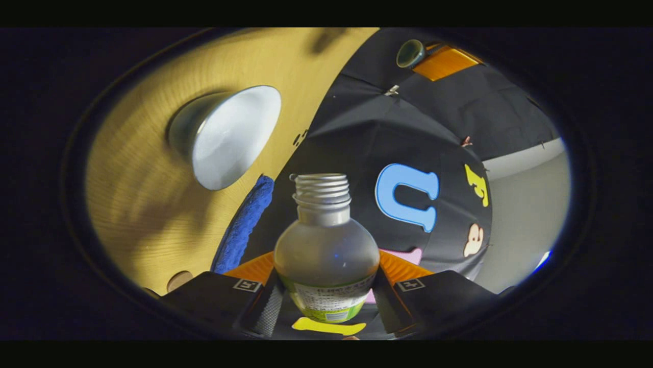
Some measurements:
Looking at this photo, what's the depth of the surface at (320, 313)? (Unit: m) About 0.097 m from the camera.
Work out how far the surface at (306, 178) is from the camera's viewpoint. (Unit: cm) It's 9.2 cm away.
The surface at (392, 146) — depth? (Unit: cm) Roughly 57.2 cm from the viewpoint.
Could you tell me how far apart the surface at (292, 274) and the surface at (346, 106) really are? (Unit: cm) It comes to 64.2 cm.
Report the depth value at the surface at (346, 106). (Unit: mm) It's 537 mm away.
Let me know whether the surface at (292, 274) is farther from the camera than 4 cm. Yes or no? yes
